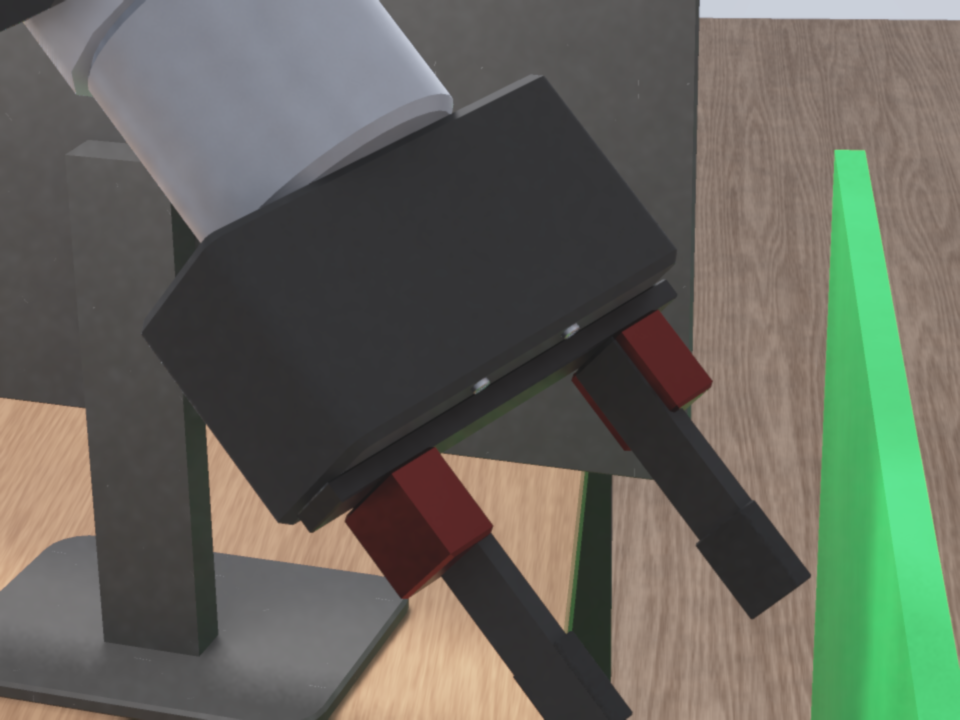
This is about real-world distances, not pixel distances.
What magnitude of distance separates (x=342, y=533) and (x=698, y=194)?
2.756 metres

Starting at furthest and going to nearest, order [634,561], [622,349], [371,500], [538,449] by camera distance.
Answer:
[634,561], [538,449], [622,349], [371,500]

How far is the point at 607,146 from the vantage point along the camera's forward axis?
1175mm

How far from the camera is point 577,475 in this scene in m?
1.547

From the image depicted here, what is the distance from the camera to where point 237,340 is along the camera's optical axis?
59.9 cm

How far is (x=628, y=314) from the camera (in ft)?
2.171

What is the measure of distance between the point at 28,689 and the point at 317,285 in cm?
75.0

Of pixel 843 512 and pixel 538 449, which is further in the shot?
pixel 843 512

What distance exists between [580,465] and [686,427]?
0.592 metres

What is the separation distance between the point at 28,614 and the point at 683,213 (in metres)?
0.441

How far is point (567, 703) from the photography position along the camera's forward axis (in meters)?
0.605

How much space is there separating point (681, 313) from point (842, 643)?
0.389 meters

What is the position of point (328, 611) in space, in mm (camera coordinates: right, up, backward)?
(-82, -136, -1369)

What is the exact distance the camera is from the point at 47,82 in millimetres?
1256

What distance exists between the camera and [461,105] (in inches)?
46.87

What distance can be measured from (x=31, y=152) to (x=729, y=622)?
167.3 centimetres

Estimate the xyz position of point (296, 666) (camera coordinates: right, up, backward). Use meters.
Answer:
(-0.095, -0.159, -1.314)

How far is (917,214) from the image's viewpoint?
4.068 metres

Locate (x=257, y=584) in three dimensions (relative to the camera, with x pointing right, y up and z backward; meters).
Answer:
(-0.123, -0.124, -1.399)

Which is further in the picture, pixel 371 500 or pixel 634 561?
pixel 634 561

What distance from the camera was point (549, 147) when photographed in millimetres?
655

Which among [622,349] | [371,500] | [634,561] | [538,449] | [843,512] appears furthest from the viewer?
[634,561]
